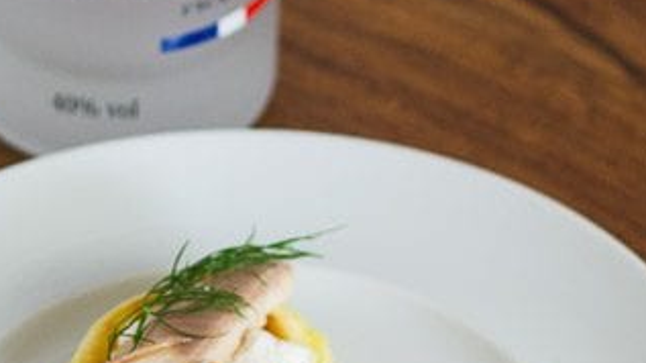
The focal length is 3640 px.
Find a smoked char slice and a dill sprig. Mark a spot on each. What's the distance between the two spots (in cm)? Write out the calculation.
Smoked char slice: pixel (192, 337), depth ≈ 80.1 cm
Dill sprig: pixel (200, 288), depth ≈ 81.4 cm
Offset in the image plane ≈ 1.1 cm
Depth offset = 81.4 − 80.1 = 1.3 cm
Total distance = √(offset in the image plane² + depth offset²) = √(1.1² + 1.3²) = 1.7 cm
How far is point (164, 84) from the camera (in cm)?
89.9
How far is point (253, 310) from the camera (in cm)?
80.6
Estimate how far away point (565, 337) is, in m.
0.819
